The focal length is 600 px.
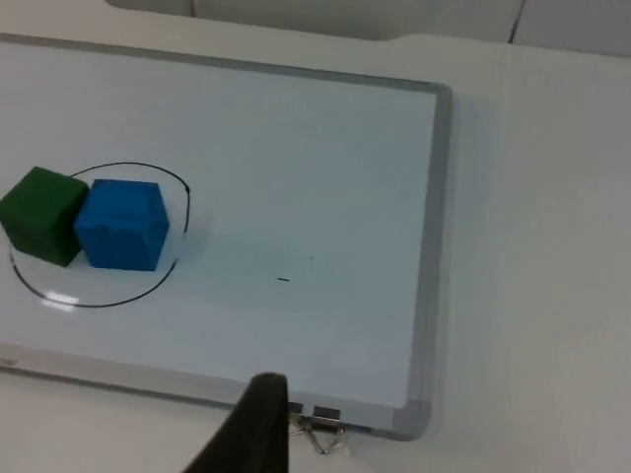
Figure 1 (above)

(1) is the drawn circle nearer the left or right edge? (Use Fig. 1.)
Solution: Left.
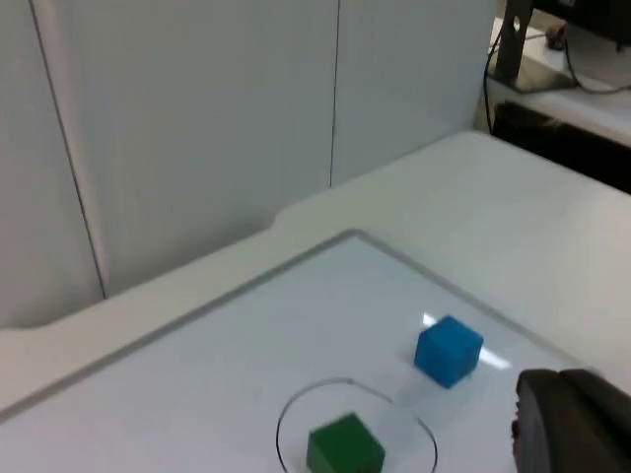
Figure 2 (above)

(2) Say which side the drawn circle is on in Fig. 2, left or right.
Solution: Right.
